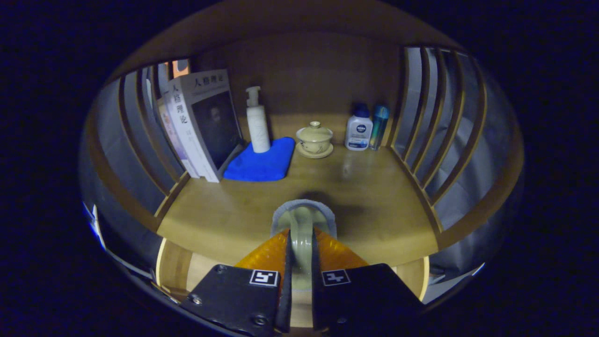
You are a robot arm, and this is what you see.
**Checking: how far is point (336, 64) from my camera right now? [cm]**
24.3 centimeters

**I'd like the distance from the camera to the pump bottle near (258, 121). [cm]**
31.5 centimeters

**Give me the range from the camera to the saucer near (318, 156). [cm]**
33.8 centimeters

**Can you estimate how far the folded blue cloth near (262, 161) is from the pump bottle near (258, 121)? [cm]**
10.6 centimeters

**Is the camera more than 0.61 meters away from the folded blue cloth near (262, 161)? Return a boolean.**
false

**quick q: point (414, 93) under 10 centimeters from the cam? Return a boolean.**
false

